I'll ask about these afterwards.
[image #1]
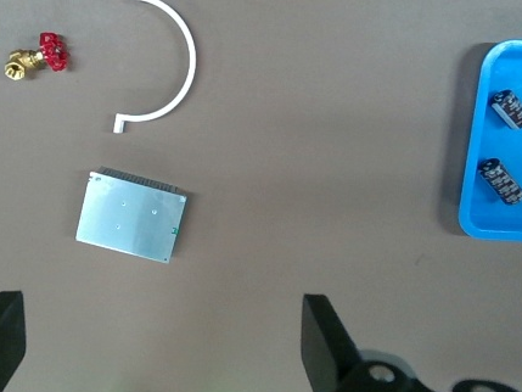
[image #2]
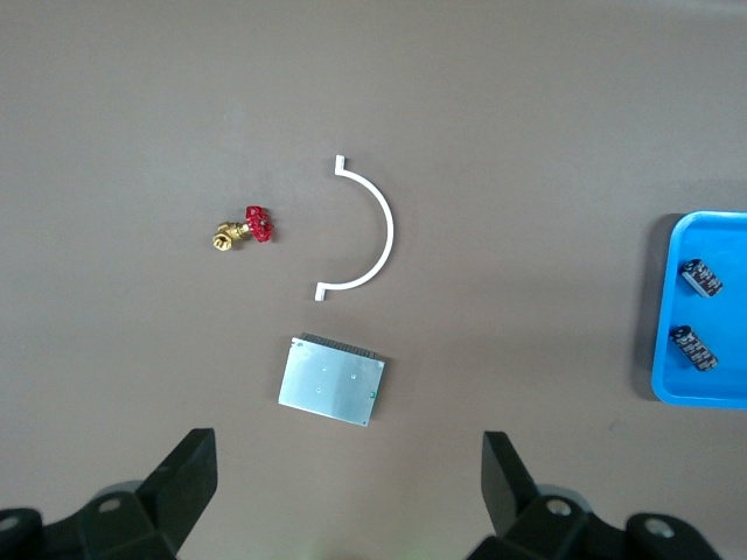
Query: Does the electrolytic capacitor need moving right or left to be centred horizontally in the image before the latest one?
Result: left
